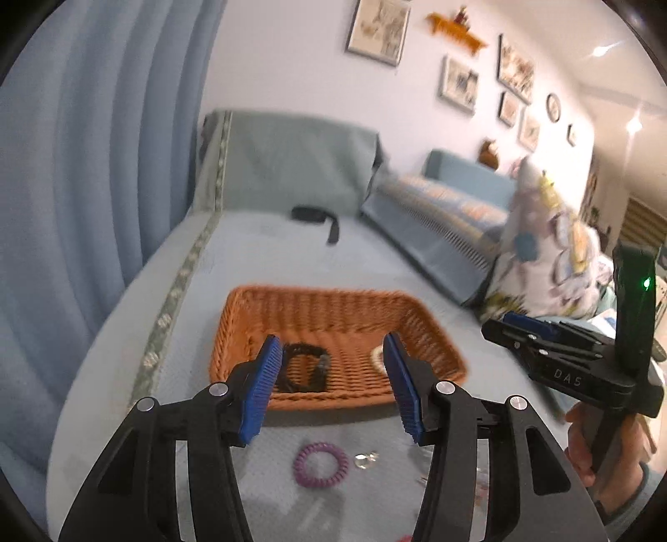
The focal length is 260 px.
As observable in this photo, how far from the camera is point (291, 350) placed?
0.936ft

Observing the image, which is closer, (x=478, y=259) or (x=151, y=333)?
(x=151, y=333)

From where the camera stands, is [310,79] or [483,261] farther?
[310,79]

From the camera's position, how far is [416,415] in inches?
2.90

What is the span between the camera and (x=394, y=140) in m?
1.238

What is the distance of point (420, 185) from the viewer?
35.65 inches

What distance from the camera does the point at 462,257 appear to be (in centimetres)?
59.8

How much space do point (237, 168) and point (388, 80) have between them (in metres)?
0.922

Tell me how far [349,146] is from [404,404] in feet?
3.787

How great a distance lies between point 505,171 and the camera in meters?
1.508

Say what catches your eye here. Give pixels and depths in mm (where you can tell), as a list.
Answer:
- black scrunchie-like band [302, 366]
- pale blue quilted sofa seat [267, 259]: 602 mm
- purple spiral coil tie [320, 464]

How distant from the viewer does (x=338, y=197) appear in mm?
1095

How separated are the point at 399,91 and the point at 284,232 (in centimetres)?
104.8

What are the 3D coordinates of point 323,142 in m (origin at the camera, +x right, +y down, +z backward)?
(-0.046, -0.581, -1.016)

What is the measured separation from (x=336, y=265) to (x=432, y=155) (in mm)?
1119

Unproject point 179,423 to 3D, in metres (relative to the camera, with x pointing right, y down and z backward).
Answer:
(-0.051, 0.049, -0.063)

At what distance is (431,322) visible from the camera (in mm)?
349

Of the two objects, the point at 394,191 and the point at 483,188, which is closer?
the point at 394,191
